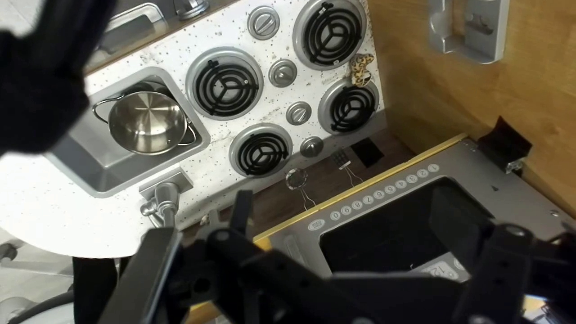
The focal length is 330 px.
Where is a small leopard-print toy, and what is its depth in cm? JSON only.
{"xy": [362, 60], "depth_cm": 58.5}
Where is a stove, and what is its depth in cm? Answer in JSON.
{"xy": [330, 20], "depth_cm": 54.8}
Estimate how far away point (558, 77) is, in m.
0.31
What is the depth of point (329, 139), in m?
0.72
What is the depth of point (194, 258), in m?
0.11
